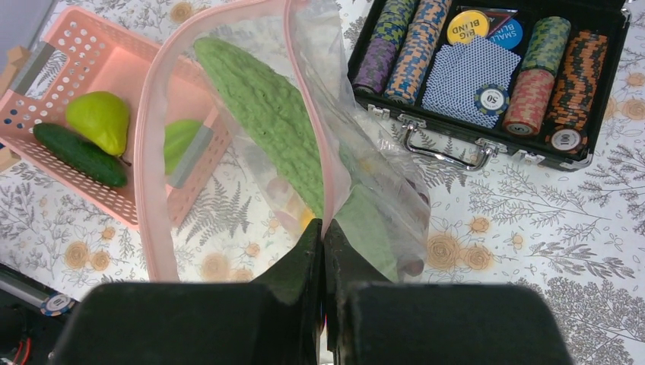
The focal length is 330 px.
how much further back is the pink latticed plastic basket located at <72, 46> compared to the floral-patterned counter located at <532, 228>
[A] 196 mm [B] 93 mm
B

what depth is point <484, 109> at
[A] 392 mm [B] 195 mm [C] 787 mm [D] 97 mm
A

how far is the pink latticed plastic basket located at <72, 46> from the pale green pear-shaped fruit located at <96, 119> in real life
[A] 68 mm [B] 133 mm
B

Work out how far point <211, 206> is from the camera's viewpoint.
[A] 257 mm [B] 795 mm [C] 452 mm [D] 146 mm
C

How far is the smooth dark green cucumber located at <78, 154> from me, looking through this camera?
[A] 226 mm [B] 450 mm [C] 894 mm [D] 114 mm
B

